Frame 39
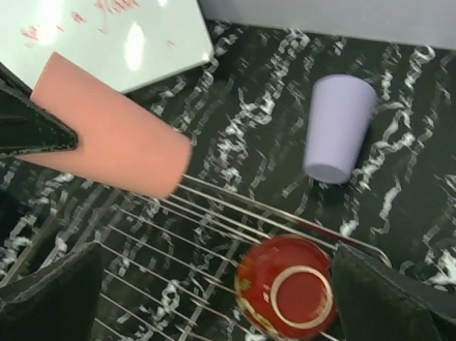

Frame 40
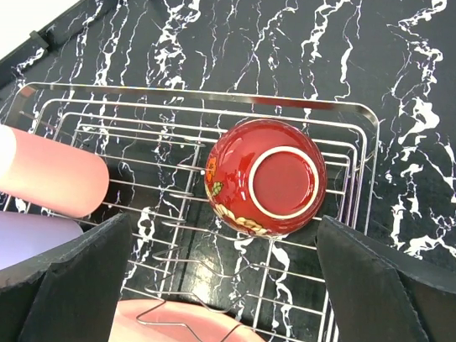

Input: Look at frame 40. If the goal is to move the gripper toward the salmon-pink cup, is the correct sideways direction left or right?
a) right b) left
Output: b)
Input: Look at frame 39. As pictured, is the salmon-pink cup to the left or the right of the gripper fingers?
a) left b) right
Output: a)
